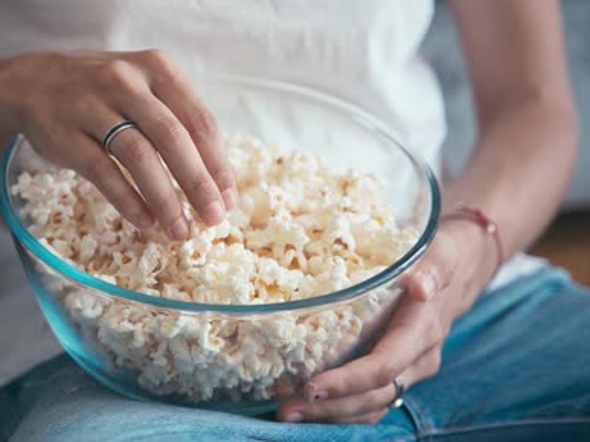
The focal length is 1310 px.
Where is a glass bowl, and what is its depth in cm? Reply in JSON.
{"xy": [253, 333], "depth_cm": 67.5}
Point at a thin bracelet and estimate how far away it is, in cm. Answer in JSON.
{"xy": [482, 223], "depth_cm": 88.5}
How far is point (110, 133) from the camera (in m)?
0.70
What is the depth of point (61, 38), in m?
0.89
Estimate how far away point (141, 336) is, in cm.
67.9
